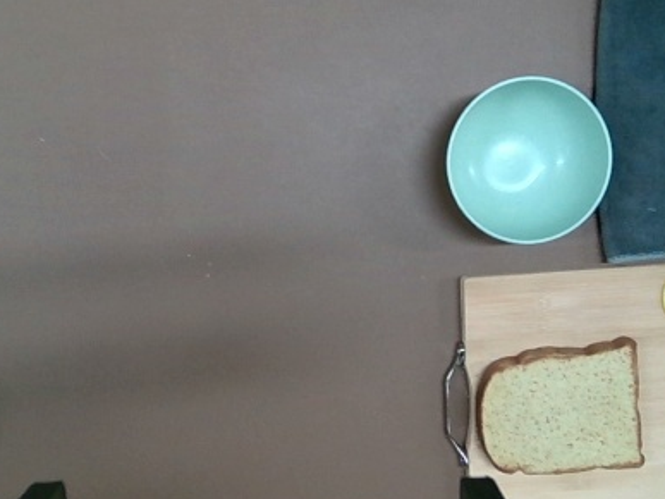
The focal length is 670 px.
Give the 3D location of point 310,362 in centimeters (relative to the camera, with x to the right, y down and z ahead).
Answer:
(-2.1, 10.2, 60.2)

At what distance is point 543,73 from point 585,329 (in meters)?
0.228

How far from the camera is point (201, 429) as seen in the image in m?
0.606

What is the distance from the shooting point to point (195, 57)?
569mm

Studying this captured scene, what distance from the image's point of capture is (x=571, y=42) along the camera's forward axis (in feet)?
1.898

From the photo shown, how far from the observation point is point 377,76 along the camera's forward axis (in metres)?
0.576

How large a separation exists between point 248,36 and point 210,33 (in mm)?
33

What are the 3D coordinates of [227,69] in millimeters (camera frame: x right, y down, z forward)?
(-91, -155, 571)

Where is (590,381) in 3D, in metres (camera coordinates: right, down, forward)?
(0.224, 0.114, 0.585)

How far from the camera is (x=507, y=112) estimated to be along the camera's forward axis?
0.562 meters

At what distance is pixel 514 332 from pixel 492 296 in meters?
0.039

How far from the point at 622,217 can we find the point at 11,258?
0.545m

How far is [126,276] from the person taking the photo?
0.588 meters

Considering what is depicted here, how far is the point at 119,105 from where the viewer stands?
0.571 metres

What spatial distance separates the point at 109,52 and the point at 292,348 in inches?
12.01

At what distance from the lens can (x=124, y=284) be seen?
1.931ft

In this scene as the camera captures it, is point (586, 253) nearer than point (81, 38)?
No

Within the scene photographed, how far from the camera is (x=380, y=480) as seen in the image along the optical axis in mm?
617

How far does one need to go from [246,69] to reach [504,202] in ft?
0.819
